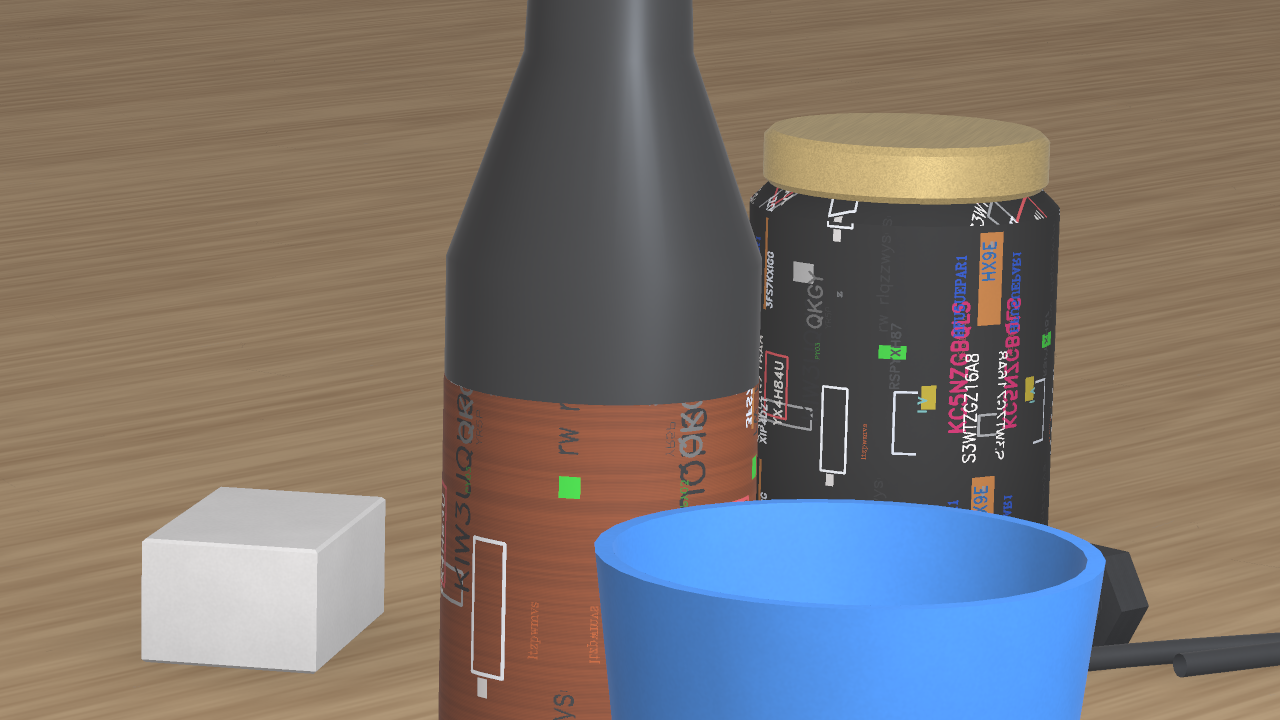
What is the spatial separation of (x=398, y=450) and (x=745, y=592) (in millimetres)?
600

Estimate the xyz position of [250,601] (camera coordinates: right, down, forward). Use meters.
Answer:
(-0.094, 0.058, 1.156)

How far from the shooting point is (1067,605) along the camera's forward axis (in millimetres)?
777

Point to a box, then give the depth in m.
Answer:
(263,579), 1.154 m

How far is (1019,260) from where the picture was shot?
4.179 feet

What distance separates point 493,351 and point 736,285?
4.7 centimetres

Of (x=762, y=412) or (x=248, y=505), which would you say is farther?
(x=762, y=412)

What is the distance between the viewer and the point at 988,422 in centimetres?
127.6

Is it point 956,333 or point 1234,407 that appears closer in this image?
point 956,333

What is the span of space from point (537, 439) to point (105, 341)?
2.385ft

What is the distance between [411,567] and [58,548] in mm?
96

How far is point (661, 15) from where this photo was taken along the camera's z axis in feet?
2.929

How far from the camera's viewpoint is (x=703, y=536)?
831 millimetres

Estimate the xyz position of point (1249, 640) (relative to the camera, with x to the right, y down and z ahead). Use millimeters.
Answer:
(151, 69, 1192)

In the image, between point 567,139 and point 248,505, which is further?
point 248,505

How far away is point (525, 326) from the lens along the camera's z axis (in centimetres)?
88.9

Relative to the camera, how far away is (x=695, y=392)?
0.893m

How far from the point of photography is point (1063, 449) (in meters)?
1.454
